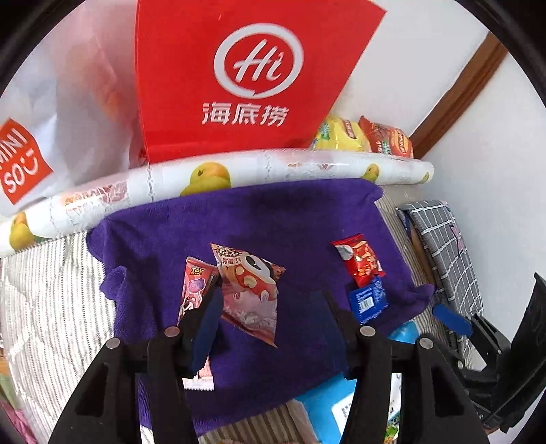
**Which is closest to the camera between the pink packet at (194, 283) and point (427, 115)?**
pink packet at (194, 283)

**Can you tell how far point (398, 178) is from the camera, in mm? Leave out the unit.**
342

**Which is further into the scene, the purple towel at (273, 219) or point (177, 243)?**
purple towel at (273, 219)

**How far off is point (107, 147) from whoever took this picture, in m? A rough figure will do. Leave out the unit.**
0.16

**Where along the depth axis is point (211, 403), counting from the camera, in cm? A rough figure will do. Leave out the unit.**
13

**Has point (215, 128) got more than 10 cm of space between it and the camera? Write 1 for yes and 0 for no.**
1

